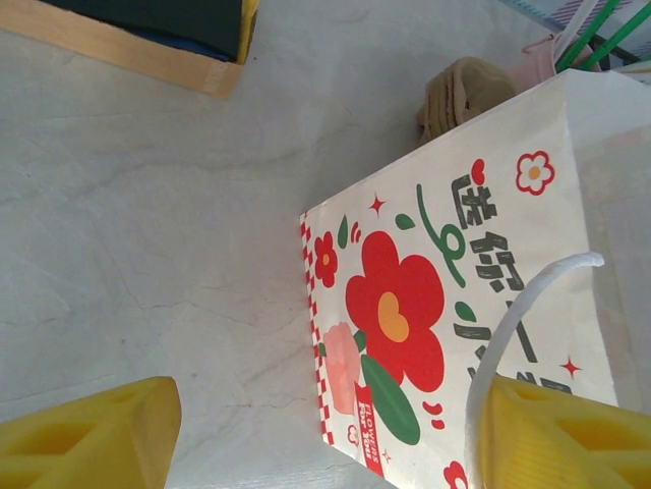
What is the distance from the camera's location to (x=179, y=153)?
342 mm

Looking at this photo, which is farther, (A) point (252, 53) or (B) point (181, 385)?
(A) point (252, 53)

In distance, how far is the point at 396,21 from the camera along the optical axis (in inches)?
19.13

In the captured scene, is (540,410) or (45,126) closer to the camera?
(540,410)

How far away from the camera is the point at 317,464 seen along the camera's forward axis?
1.169 feet

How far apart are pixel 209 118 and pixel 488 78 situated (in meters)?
0.291

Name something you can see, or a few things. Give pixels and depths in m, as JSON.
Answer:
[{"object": "white paper bag", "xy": [458, 265], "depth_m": 0.204}]

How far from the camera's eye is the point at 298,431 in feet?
1.158

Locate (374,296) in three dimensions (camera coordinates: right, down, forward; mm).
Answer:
(38, 35, 274)

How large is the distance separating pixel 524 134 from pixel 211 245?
0.839 ft

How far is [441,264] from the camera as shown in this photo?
21.4cm

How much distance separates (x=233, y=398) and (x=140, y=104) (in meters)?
0.258

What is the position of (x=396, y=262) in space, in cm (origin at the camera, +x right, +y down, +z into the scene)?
(4.8, 1.0, 25.0)

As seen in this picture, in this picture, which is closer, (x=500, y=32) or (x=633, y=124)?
(x=633, y=124)

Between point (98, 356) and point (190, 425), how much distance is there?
89 mm

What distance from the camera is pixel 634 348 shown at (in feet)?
0.475

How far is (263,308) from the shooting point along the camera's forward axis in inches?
14.00

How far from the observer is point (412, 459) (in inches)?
9.78
